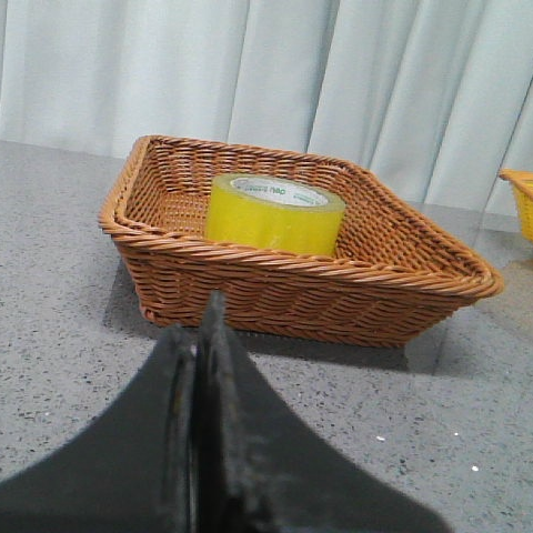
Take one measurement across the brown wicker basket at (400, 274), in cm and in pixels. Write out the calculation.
Physical size ≈ 23.5 cm
Edge pixels: (100, 224), (490, 265)
Apparent size = √((490 - 100)² + (265 - 224)²) = 392 px
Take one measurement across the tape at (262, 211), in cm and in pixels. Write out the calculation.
Physical size ≈ 10.3 cm
Edge pixels: (210, 203), (340, 224)
Apparent size = √((340 - 210)² + (224 - 203)²) = 132 px
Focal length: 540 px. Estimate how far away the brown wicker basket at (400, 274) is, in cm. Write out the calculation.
Depth = focal length · physical size / apparent size = 540 · 23.5 / 392 = 32.4 cm
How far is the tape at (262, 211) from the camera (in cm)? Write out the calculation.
Depth = focal length · physical size / apparent size = 540 · 10.3 / 132 = 42.1 cm
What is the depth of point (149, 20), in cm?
71.2
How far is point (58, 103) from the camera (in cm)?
74.6
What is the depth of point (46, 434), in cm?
23.5
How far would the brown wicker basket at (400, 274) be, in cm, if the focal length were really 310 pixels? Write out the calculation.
Depth = focal length · physical size / apparent size = 310 · 23.5 / 392 = 18.6 cm
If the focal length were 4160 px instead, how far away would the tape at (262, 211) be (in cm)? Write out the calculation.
Depth = focal length · physical size / apparent size = 4160 · 10.3 / 132 = 324.6 cm
